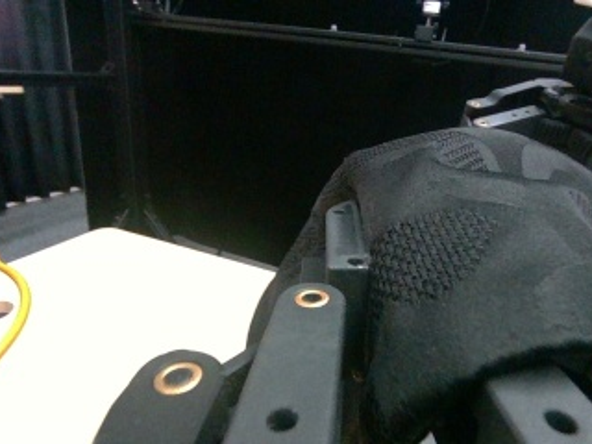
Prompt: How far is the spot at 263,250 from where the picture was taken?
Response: Close to 1.451 m.

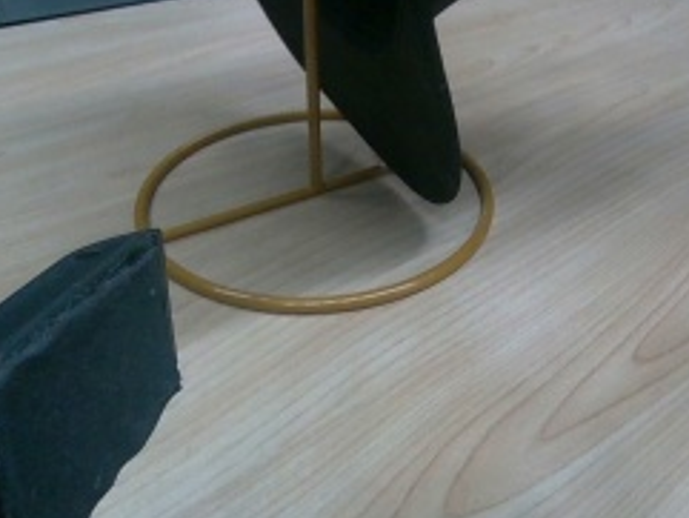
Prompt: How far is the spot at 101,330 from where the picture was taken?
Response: Close to 0.074 m.

